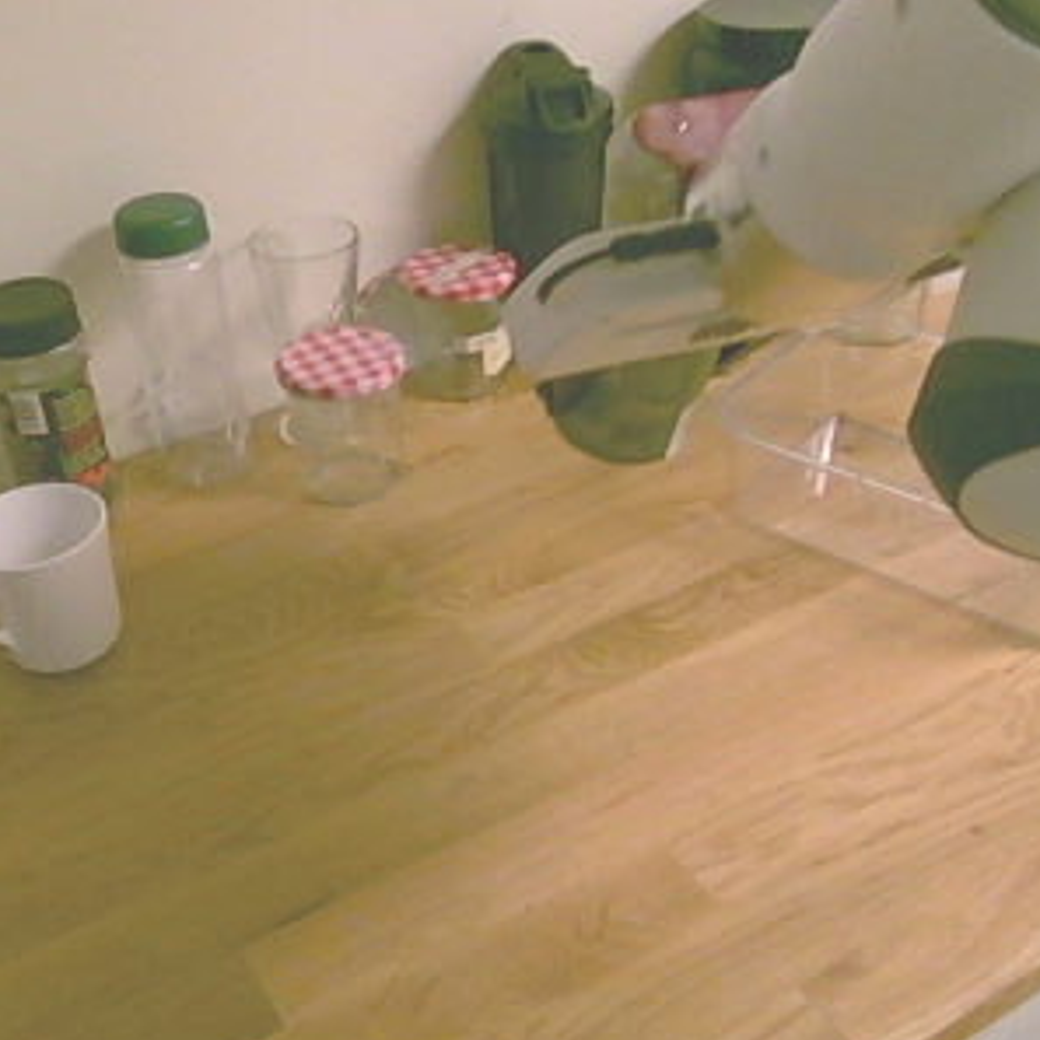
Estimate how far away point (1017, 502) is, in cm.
44.7
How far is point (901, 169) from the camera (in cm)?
45.4
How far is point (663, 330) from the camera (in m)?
0.598
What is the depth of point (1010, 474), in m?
0.440
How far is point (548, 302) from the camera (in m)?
0.570
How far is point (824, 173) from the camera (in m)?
0.478
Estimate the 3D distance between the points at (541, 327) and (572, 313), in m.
0.023
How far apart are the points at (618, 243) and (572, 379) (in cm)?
14.2
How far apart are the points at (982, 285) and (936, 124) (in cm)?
6.0
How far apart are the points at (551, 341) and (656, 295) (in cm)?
4.8
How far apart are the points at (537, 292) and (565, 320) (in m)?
0.022
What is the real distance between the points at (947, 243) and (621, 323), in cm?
12.9
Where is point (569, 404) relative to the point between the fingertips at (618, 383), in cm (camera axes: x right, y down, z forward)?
-2.9, 1.5, -3.4
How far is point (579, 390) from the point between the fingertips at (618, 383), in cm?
6.1
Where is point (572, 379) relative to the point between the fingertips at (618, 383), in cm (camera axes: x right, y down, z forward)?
-3.1, 0.7, -6.6
